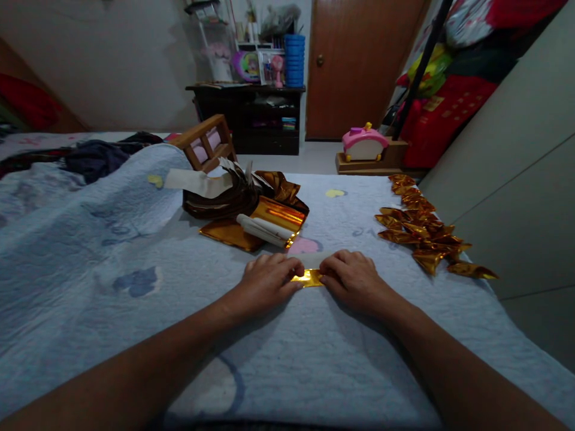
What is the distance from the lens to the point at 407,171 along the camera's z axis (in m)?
1.081

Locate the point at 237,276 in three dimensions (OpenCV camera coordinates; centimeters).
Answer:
(-8.5, 13.8, 32.6)

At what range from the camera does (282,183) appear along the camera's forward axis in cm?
46.7

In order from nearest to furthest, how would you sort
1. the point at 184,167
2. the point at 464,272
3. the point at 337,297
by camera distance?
the point at 337,297 < the point at 464,272 < the point at 184,167

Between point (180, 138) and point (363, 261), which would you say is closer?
point (363, 261)

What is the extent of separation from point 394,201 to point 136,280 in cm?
58.9

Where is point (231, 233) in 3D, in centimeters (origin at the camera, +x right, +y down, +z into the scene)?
(-11.9, 5.0, 40.7)

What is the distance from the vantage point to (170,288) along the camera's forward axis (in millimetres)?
316

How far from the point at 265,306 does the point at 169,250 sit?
250 millimetres

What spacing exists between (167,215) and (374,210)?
55.7cm

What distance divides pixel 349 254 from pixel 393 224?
0.525ft

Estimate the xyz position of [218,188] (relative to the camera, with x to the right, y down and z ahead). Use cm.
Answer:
(-15.8, -8.4, 43.5)

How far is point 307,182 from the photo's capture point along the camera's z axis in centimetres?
56.3

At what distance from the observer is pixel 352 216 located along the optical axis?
439mm

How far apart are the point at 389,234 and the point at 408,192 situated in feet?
0.695

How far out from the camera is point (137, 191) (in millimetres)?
467

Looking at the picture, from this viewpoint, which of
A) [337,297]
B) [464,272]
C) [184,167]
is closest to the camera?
[337,297]

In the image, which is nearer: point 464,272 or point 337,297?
point 337,297

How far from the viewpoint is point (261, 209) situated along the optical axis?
0.413 meters

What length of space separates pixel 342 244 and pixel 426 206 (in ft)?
0.842

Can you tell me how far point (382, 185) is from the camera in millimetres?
541

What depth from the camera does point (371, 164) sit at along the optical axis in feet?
3.630

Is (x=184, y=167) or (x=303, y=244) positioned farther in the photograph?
(x=184, y=167)
